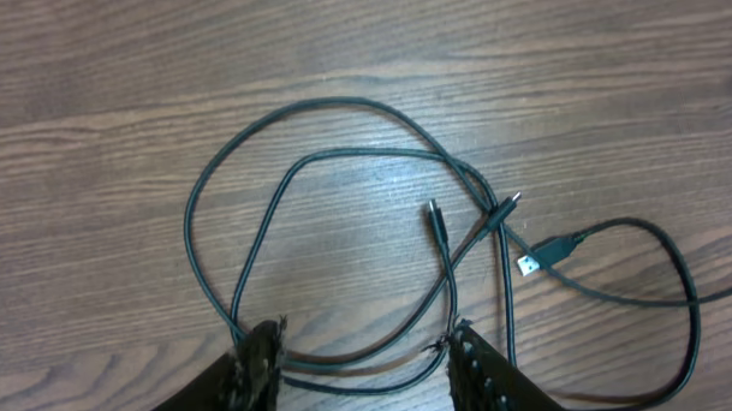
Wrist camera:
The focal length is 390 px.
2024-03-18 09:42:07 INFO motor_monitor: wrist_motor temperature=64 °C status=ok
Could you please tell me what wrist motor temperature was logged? 64 °C
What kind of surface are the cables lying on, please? A brown wooden surface
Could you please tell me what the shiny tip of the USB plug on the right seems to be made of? The shiny tip seems to be made of metal.
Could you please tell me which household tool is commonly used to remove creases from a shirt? A clothes iron
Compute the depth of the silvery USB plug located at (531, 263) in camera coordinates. Approximately 27.3 cm
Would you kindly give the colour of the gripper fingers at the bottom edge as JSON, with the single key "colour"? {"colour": "black"}
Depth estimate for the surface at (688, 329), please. Approximately 27.6 cm
